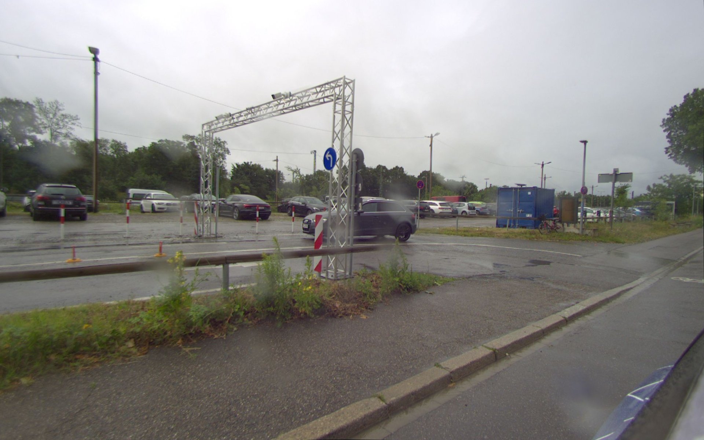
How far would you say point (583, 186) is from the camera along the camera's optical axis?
1750 cm

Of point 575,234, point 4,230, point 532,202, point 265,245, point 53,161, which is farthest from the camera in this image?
point 53,161

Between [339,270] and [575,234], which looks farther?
[575,234]

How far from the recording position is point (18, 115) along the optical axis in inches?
2979

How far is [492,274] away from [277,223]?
1311 cm

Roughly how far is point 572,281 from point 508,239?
27.6 ft

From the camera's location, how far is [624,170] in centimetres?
1937

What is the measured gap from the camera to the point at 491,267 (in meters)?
8.83

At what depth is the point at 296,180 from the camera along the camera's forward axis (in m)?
28.3

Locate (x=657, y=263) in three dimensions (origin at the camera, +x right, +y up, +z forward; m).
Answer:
(9.37, -1.38, 10.98)

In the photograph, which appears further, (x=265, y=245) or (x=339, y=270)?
(x=265, y=245)

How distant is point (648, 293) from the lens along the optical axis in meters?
7.08

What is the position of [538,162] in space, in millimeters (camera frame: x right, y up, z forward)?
(30879, 8314, 58853)

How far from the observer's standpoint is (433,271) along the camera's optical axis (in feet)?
26.0

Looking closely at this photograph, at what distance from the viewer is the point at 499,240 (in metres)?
14.8

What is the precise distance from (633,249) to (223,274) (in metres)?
15.1

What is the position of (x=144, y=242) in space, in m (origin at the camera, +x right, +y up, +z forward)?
(-5.70, -0.73, 10.21)

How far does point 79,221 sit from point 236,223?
21.5 ft

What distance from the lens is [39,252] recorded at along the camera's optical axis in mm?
8154

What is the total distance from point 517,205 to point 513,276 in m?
13.9

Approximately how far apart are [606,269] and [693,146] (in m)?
85.1

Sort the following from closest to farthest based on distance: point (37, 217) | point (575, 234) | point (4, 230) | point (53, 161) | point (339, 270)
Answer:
point (339, 270) < point (4, 230) < point (37, 217) < point (575, 234) < point (53, 161)

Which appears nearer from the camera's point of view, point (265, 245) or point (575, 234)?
point (265, 245)
